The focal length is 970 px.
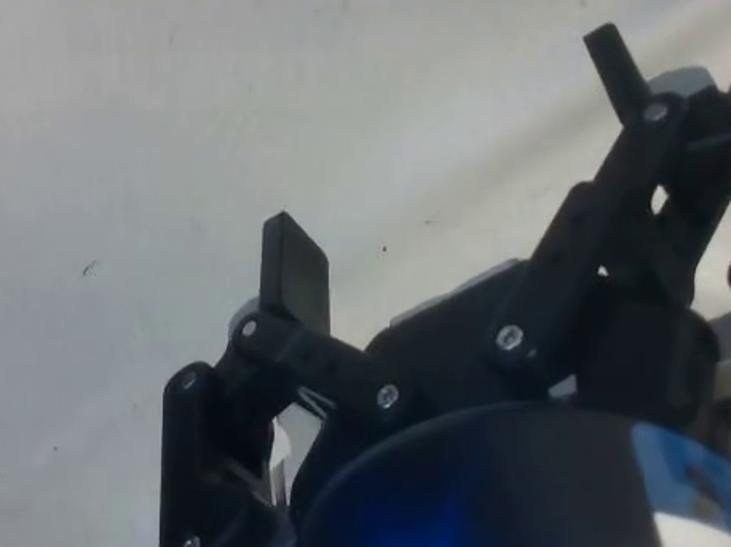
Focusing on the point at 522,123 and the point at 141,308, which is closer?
the point at 522,123

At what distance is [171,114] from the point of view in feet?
1.900

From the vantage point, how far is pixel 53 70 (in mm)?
561

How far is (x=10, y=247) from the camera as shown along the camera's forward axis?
0.627m

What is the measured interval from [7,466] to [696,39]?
56.9 cm

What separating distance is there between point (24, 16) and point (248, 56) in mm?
127

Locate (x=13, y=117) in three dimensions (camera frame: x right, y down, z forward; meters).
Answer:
(-0.211, -0.094, 0.575)

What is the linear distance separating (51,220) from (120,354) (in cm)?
11.5

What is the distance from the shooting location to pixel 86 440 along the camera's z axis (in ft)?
2.381

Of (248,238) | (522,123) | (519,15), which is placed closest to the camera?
(519,15)

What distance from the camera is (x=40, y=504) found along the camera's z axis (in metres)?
0.762

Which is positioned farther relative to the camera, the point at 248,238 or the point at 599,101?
the point at 248,238

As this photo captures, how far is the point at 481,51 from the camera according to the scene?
1.858ft

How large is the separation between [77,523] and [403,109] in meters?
0.438

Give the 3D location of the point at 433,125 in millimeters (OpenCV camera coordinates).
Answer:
(41, -90, 591)

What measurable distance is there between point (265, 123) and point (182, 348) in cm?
18.5

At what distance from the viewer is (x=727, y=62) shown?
57.7cm

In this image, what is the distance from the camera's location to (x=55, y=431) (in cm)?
71.9

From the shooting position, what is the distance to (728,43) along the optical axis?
571mm

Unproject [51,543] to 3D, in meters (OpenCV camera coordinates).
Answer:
(-0.257, 0.221, 0.786)

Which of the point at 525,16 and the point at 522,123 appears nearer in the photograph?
the point at 525,16

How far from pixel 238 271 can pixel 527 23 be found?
24.2 centimetres

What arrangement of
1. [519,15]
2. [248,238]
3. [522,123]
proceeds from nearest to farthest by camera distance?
1. [519,15]
2. [522,123]
3. [248,238]
